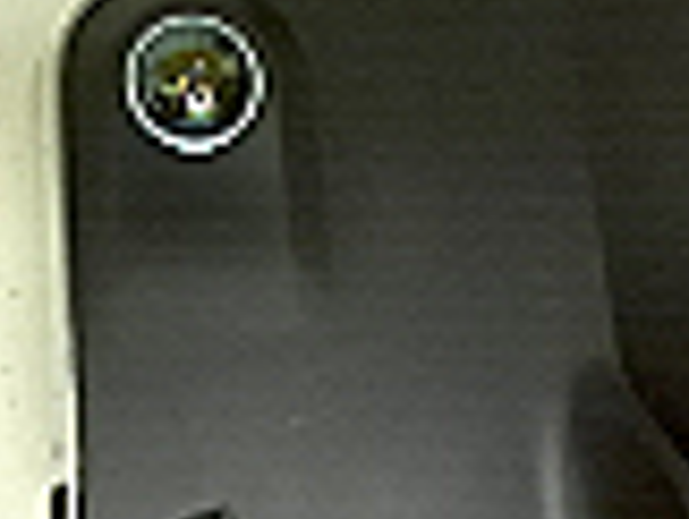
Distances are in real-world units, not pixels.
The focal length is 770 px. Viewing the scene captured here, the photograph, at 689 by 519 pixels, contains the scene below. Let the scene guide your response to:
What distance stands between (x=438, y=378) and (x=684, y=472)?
0.099m

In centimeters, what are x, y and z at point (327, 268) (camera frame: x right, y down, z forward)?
(-0.7, 0.3, 31.3)

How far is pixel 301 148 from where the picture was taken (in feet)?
1.036

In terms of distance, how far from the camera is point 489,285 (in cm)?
32.3

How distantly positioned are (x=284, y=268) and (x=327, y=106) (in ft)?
0.230

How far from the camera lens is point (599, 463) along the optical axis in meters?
0.317

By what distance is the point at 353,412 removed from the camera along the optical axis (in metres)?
0.310

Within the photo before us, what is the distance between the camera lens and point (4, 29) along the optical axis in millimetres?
559

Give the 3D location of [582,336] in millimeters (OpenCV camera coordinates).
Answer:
(100, 32, 326)

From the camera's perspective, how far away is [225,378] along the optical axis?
0.302 m

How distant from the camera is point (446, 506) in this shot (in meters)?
0.310

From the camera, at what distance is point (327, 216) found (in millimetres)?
315

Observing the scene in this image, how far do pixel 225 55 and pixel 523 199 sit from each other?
0.455 ft

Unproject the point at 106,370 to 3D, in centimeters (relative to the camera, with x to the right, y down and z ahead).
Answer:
(-9.0, 4.2, 29.5)

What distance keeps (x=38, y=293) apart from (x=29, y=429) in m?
0.098

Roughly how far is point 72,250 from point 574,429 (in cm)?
21.2

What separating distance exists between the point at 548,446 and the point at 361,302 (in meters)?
0.096

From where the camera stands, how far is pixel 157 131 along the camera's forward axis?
0.301 meters
